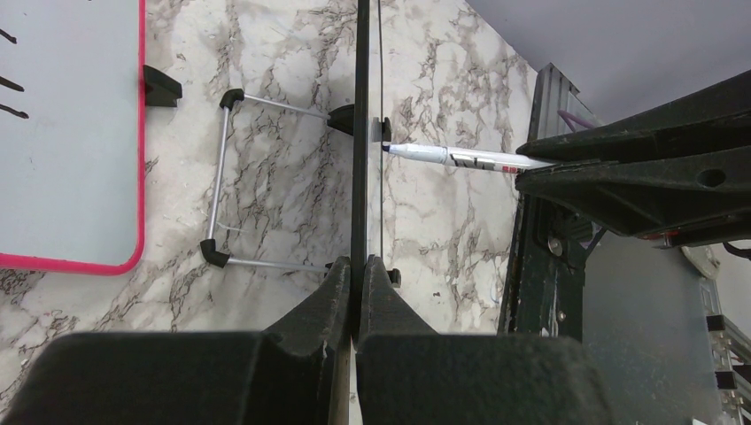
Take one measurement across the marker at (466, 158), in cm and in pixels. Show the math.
Physical span ~ 8.7 cm
Opposite edges: (382, 149), (543, 167)
Span in the image = sqrt((543 - 382)**2 + (167 - 149)**2) = 162 px
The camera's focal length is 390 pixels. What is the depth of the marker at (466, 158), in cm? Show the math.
Depth = focal length * physical span / span in the image = 390 * 8.7 / 162 = 20.9 cm
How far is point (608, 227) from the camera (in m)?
0.217
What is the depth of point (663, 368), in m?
0.599
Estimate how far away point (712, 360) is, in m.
0.701
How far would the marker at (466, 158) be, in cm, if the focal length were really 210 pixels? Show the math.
Depth = focal length * physical span / span in the image = 210 * 8.7 / 162 = 11.3 cm
